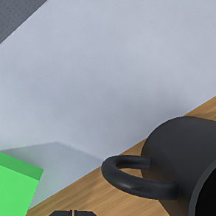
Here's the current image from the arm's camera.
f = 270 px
**Question:** Need depth of the block located at (4, 192) from the camera. Give it in metres. Just the number.
**Answer:** 0.180

**Question:** What's the camera depth reading for the spot at pixel (174, 209), in metres? Just the number.
**Answer:** 0.143

**Question:** What's the straight distance from the spot at pixel (18, 69) over to the block located at (4, 192), in metres? Just the number.
**Answer:** 0.095

**Question:** What is the depth value of the spot at pixel (18, 69), in metres? Just the number.
**Answer:** 0.205

**Question:** Compute the depth of the spot at pixel (179, 28) in camera coordinates. Give it in metres. Just the number.
**Answer:** 0.218

**Question:** Tell me the distance between the camera and the spot at pixel (112, 79). Give it in metres. Just the number.
**Answer:** 0.214

**Question:** Could you estimate how far the spot at pixel (135, 95) is from the camera, in metres? Just the number.
**Answer:** 0.217

